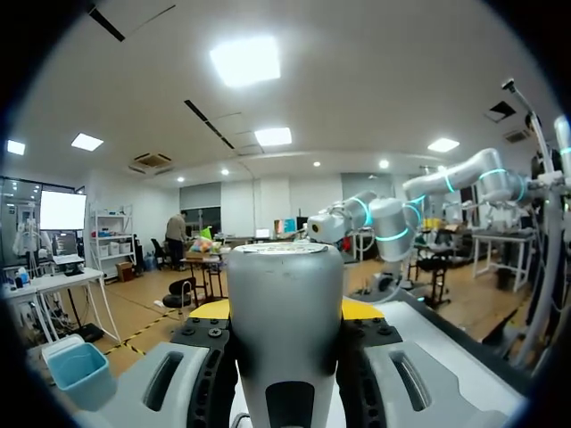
**how far between the probe at pixel (285, 322) and the point at (165, 278)
I need it in m.**
4.39 metres.

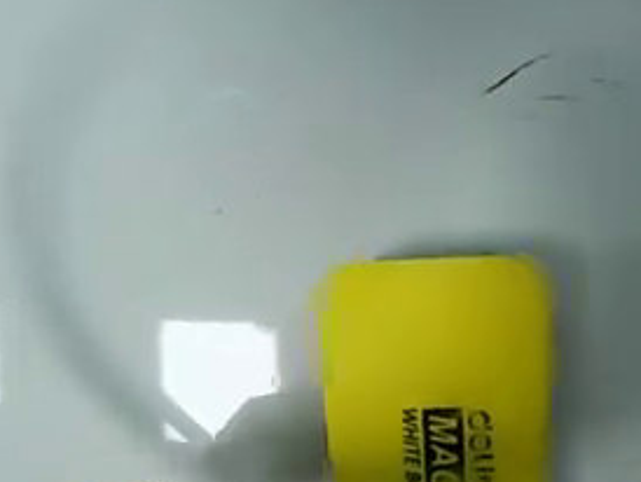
**how far between the point at (316, 1) and the eraser at pixel (438, 457)
I need it in m.**
0.13 metres.

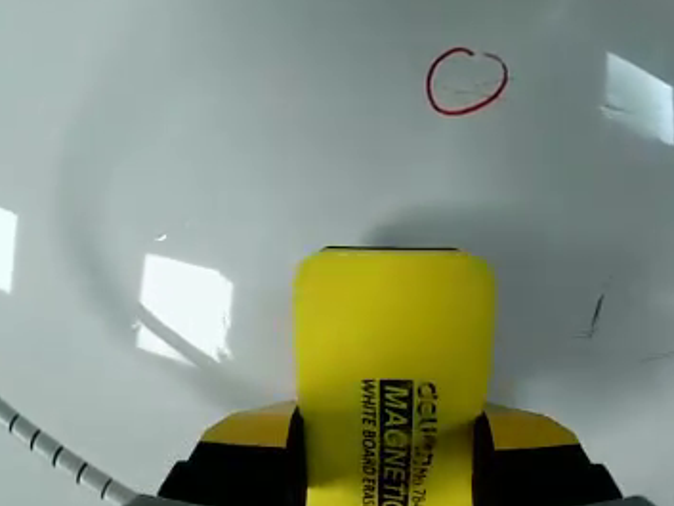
**how far between the yellow eraser at pixel (396, 359) and the point at (608, 403)
I need it in m.**
0.12 metres.

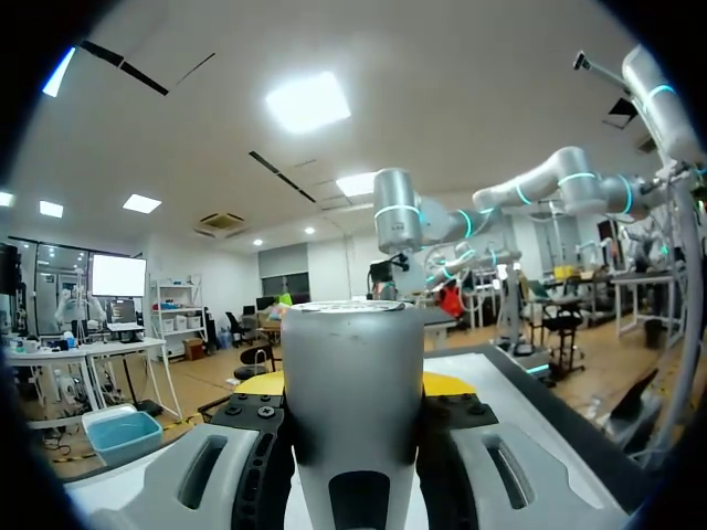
**how far between the probe at pixel (354, 377) and the point at (225, 260)
I need it in m.**
5.95 metres.

